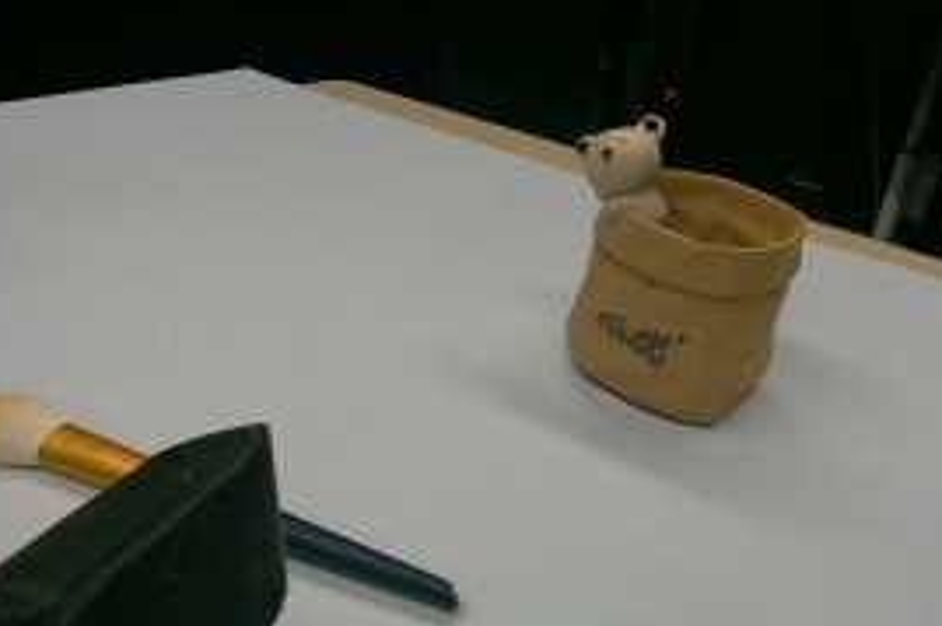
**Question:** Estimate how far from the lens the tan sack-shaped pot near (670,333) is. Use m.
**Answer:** Roughly 0.279 metres

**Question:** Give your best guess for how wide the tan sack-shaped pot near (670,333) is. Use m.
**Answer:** Roughly 0.074 metres

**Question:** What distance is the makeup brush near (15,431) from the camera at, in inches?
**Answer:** Roughly 9.6 inches

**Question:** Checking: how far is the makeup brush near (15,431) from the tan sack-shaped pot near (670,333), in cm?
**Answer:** Roughly 22.1 centimetres

